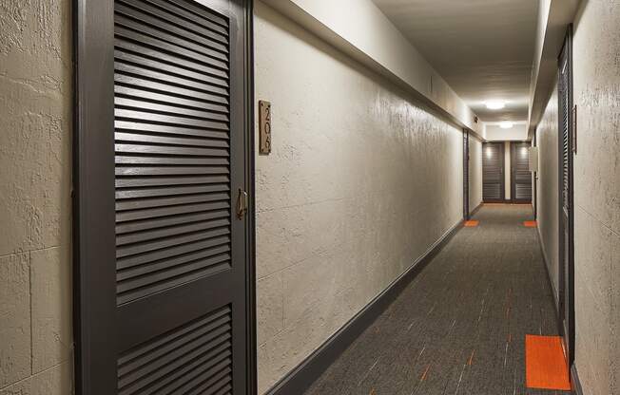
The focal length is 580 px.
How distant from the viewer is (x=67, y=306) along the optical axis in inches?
58.8

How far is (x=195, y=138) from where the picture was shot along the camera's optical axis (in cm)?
213

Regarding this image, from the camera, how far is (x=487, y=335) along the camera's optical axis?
414 cm

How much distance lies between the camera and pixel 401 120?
576 centimetres

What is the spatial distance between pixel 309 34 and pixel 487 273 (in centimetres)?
417

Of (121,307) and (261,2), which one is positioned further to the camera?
(261,2)

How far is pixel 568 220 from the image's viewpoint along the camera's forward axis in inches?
132

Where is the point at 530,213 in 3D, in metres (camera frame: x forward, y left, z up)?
(14.41, -5.49, -0.39)

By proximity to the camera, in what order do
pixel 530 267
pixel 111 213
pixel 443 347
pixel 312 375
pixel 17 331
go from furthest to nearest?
pixel 530 267
pixel 443 347
pixel 312 375
pixel 111 213
pixel 17 331

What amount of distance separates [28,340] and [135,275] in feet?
1.43

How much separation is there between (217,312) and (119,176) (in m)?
0.80

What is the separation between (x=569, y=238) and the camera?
3.32 meters

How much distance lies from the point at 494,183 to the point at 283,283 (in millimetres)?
16093

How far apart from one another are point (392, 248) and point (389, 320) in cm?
90

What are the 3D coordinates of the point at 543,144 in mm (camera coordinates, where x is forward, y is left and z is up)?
(7527, -3040, 687)

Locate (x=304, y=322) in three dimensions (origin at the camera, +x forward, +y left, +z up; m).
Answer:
(3.18, 0.03, -0.69)

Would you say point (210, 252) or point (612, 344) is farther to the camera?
point (210, 252)

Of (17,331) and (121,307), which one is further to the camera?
(121,307)

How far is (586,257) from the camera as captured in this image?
2.58m

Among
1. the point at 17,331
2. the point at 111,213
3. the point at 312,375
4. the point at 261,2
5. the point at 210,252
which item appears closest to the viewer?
the point at 17,331

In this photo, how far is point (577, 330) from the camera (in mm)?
2943

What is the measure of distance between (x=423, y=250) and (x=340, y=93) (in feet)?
12.1

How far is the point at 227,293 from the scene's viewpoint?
2.34 metres
